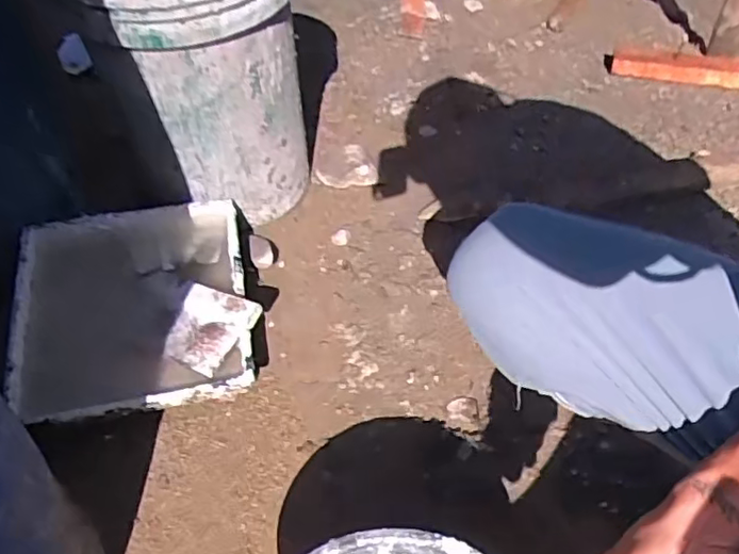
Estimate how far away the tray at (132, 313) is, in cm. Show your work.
Edges: (11, 312), (261, 312)
Physical size ≈ 33.1 cm
Apparent size = 261 − 11 = 250 px
Focal length ≈ 660 px
Depth = focal length × physical size ÷ apparent size = 660 × 33.1 ÷ 250 = 87.4 cm
